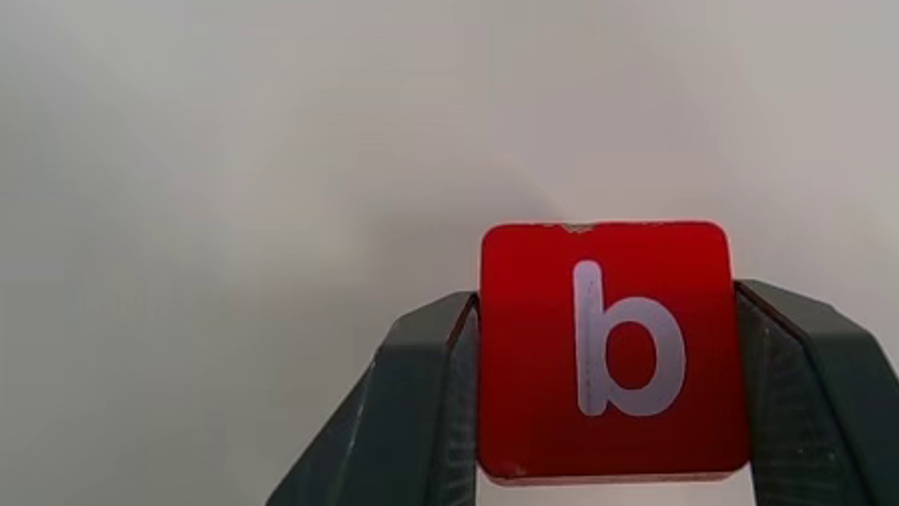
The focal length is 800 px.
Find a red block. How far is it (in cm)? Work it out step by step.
Location: (611, 364)
Endpoints: (614, 223), (614, 478)
Apparent size = 478 - 223 = 255 px
Actual size ≈ 3.1 cm
Distance from the camera = focal length * actual size / apparent size = 800 * 3.1 / 255 = 9.7 cm
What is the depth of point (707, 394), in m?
0.093
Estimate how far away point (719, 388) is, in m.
0.093
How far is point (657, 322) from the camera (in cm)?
9.6
